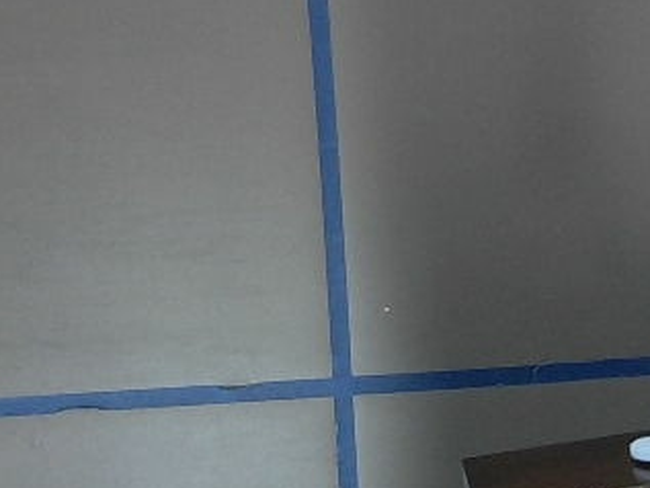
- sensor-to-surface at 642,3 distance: 45.7 cm.
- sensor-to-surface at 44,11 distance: 47.9 cm.
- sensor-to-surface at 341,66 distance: 47.1 cm.
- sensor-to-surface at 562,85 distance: 46.3 cm.
